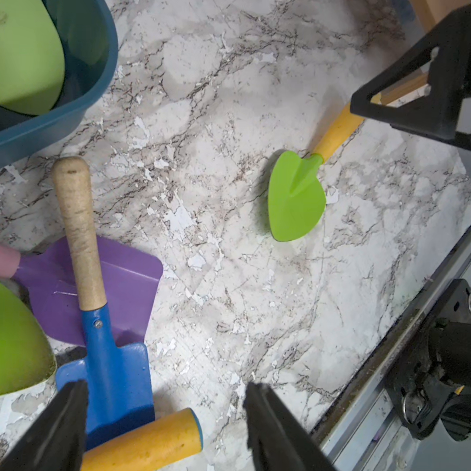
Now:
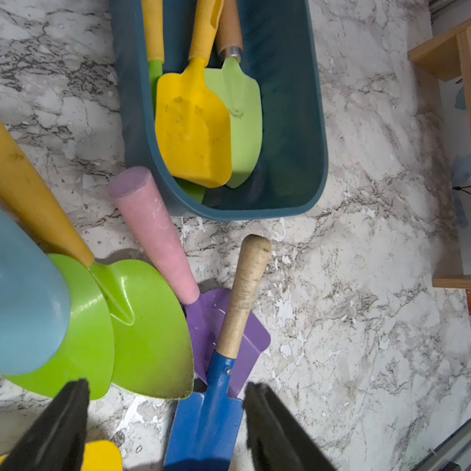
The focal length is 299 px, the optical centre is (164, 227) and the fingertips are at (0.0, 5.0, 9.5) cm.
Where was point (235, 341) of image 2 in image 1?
[91, 288]
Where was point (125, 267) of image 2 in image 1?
out of view
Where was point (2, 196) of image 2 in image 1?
out of view
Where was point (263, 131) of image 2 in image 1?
[55, 23]
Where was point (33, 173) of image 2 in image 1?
out of view
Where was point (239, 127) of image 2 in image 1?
[12, 35]
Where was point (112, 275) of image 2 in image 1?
out of view
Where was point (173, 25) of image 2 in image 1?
out of view
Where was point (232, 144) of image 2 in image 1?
out of view
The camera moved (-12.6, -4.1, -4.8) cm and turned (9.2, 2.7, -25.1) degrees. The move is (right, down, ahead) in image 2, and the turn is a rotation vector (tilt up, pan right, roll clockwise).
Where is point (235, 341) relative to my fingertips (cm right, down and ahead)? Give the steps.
Match in image 1: (91, 288)
Lens distortion: small
With the camera's turn undone = (91, 288) rotated by (-9.2, -2.7, 25.1) degrees = (42, 297)
Shift in x = 42 - 235 = -193 px
Pixels from centre = 42 - 164 = -122 px
Depth = (focal length × move right - pixels from centre × move ahead) / shift = (299 × (-12.6) - (-122) × (-4.8)) / (-193) = (-3767.4 - 585.6) / (-193) = -4353 / (-193) = 22.6 cm
Right of the camera ≈ 5.3 cm
Down from the camera ≈ 8.0 cm
Offset = (right, down, depth) - fingertips = (5.3, 8.0, 22.6) - (0.0, 5.0, 9.5) = (5.3, 3.0, 13.1) cm
Between the fingers? no
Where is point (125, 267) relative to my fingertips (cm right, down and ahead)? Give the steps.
Match in image 1: out of view, so can't triangulate
Estimated depth ≈ 21.0 cm
Right of the camera ≈ -2.8 cm
Down from the camera ≈ 2.6 cm
Offset = (right, down, depth) - fingertips = (-2.8, 2.6, 21.0) - (0.0, 5.0, 9.5) = (-2.8, -2.4, 11.5) cm
Between the fingers? no
